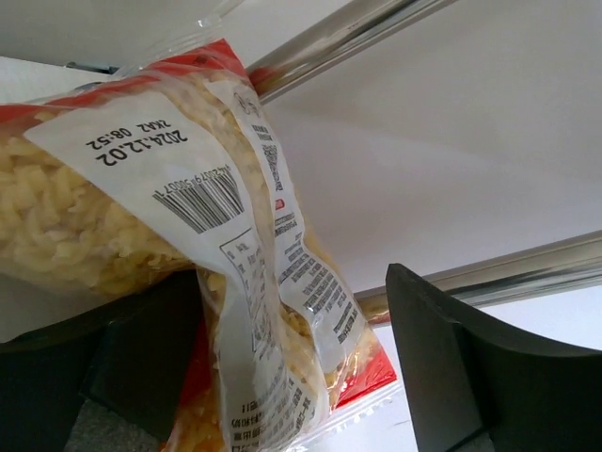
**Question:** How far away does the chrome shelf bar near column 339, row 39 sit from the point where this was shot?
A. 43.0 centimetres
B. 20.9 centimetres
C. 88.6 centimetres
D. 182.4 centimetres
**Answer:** B.

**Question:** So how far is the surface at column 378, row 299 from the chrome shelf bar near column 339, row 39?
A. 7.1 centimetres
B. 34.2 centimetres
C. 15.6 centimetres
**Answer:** C.

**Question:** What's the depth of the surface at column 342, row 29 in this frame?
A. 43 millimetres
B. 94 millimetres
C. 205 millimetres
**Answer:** C.

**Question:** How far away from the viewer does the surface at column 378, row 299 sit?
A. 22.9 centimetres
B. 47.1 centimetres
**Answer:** A.

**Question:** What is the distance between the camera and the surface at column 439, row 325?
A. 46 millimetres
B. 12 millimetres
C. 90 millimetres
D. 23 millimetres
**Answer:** C.

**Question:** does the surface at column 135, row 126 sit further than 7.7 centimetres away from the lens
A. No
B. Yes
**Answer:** B.

